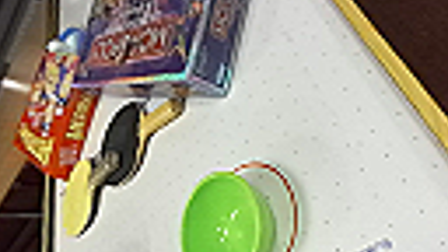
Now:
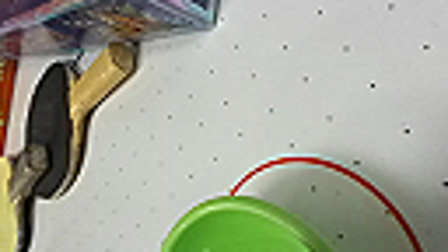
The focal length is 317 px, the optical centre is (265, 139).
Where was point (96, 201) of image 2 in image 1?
[148, 187]
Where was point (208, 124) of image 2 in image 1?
[217, 146]
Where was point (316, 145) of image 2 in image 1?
[264, 158]
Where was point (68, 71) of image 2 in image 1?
[140, 110]
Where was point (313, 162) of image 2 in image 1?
[261, 166]
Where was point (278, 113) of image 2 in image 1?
[250, 143]
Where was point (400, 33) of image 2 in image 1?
[297, 113]
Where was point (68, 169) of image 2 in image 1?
[131, 168]
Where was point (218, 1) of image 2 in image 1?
[228, 86]
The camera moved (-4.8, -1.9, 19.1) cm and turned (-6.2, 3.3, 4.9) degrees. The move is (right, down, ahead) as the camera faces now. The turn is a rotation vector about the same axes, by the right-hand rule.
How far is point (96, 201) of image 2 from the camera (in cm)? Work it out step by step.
In image 1: (148, 187)
Lens distortion: small
Without the rotation = (148, 187) rotated by (6.2, -3.3, -4.9) degrees = (132, 164)
Parallax in y = 164 - 201 = -37 px
Pixels from centre = 164 - 139 = 25 px
Depth = (focal length × move down - pixels from centre × move ahead) / parallax = (317 × (-1.9) - 25 × 19.1) / (-37) = (-602.3 - 477.5) / (-37) = -1079.8 / (-37) = 29.2 cm
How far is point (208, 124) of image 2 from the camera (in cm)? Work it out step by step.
In image 1: (217, 146)
Lens distortion: small
Without the rotation = (217, 146) rotated by (6.2, -3.3, -4.9) degrees = (197, 116)
Parallax in x = 197 - 208 = -11 px
Pixels from centre = 197 - 265 = -68 px
Depth = (focal length × move right - pixels from centre × move ahead) / parallax = (317 × (-4.8) - (-68) × 19.1) / (-11) = (-1521.6 - (-1298.8)) / (-11) = -222.8 / (-11) = 20.3 cm
